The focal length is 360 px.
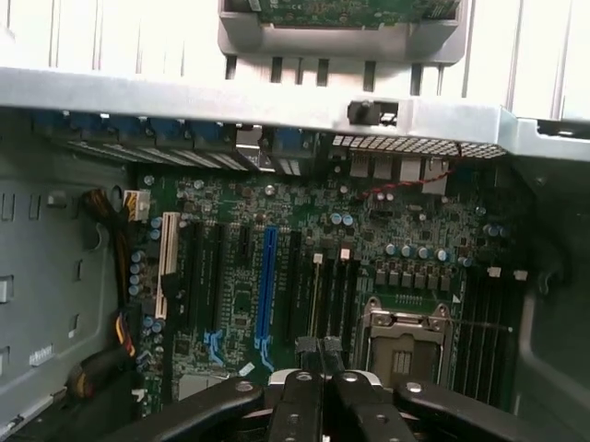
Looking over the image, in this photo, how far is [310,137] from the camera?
18.6cm

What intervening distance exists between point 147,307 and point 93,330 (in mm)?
43

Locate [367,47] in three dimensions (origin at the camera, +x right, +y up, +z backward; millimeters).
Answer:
(61, 150, -303)

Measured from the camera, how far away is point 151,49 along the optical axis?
1.021 ft

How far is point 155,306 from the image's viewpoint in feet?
0.982

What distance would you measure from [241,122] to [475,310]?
0.819 ft

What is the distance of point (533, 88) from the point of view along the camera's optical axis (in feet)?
0.992

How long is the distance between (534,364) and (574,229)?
0.357ft

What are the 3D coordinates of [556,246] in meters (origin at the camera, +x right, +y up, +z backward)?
(0.192, -0.015, -0.263)

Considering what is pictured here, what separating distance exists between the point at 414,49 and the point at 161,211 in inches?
9.83

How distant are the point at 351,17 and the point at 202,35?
0.128 m

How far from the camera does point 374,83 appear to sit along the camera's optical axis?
12.12 inches

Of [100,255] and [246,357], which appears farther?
[246,357]

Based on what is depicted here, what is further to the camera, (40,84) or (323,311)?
(323,311)

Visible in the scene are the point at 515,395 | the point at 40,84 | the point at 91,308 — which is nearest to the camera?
the point at 40,84

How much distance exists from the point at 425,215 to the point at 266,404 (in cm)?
23.5

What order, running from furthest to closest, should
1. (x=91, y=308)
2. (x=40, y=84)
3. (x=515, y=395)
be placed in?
(x=515, y=395)
(x=91, y=308)
(x=40, y=84)

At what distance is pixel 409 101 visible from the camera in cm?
14.3

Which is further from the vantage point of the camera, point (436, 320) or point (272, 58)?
point (272, 58)

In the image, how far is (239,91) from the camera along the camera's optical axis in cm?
14.4

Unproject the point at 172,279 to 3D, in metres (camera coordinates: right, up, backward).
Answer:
(-0.095, -0.042, -0.284)

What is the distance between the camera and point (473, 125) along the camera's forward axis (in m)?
0.142

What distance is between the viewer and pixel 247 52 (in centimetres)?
31.1
